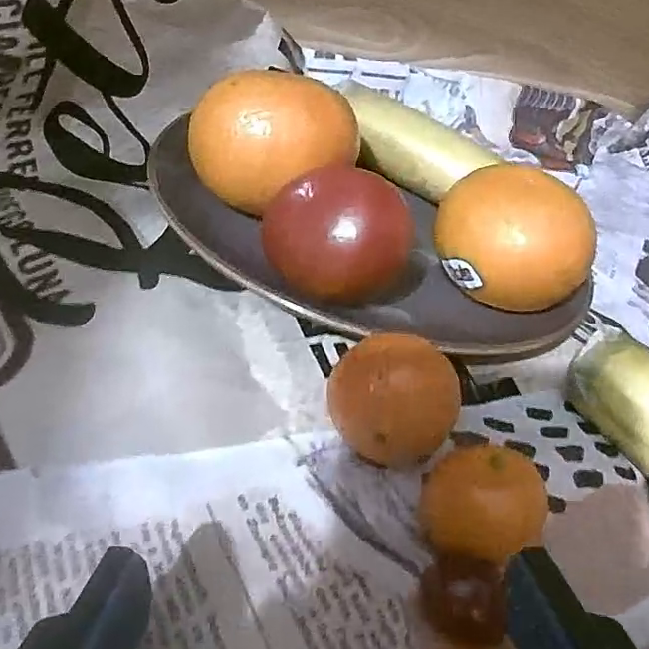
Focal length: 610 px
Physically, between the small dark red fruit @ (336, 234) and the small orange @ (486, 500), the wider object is the small dark red fruit.
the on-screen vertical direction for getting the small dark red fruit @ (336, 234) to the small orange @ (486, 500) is down
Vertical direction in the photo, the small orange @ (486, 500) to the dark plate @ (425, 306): up.
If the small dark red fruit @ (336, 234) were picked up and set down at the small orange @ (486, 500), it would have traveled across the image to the right.
